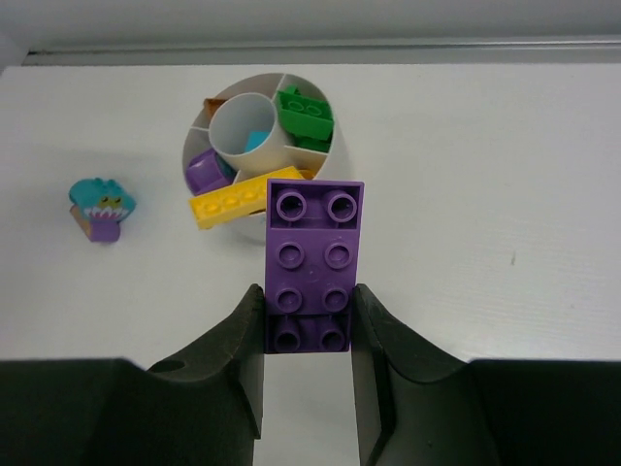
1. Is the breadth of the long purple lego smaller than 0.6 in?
No
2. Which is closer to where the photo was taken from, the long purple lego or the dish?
The long purple lego
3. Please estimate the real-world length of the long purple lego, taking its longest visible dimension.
About 2.5 in
